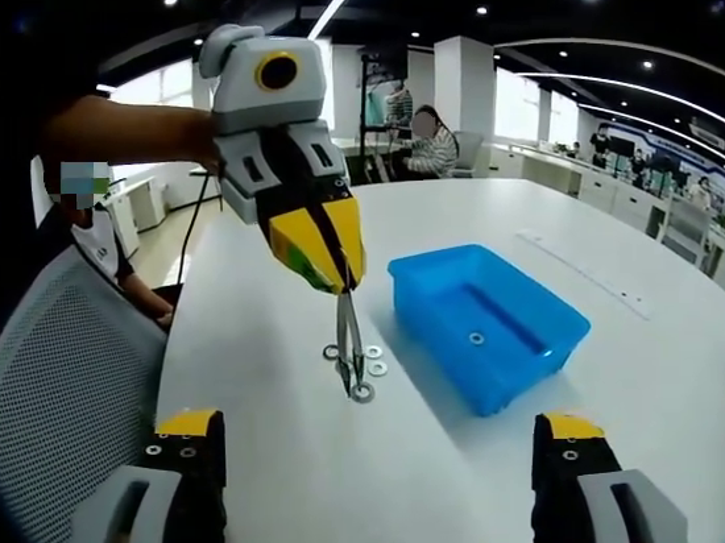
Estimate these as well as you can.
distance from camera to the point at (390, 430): 0.171m.
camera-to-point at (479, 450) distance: 0.148m.
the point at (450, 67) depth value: 3.269m.
